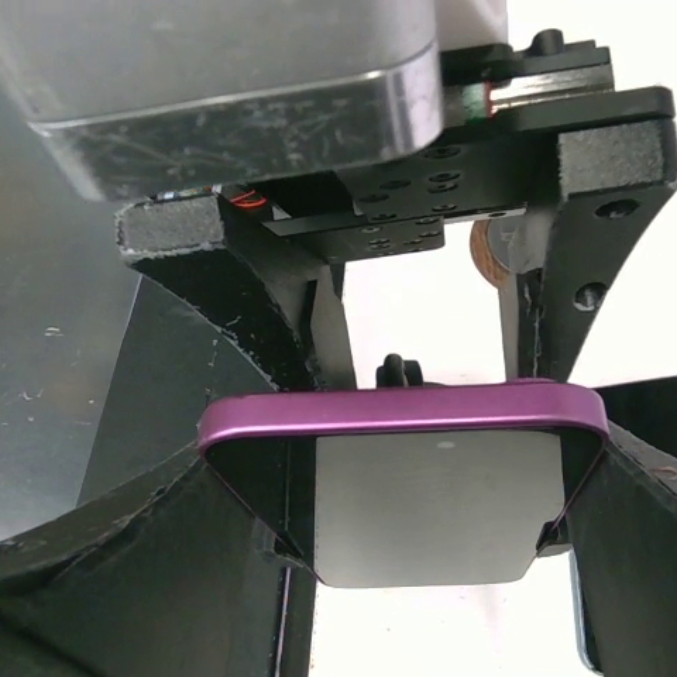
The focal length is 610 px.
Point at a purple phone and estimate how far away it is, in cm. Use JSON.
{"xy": [428, 471], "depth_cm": 10.0}
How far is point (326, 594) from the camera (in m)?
0.04
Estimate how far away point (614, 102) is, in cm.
10.3
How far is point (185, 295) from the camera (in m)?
0.12
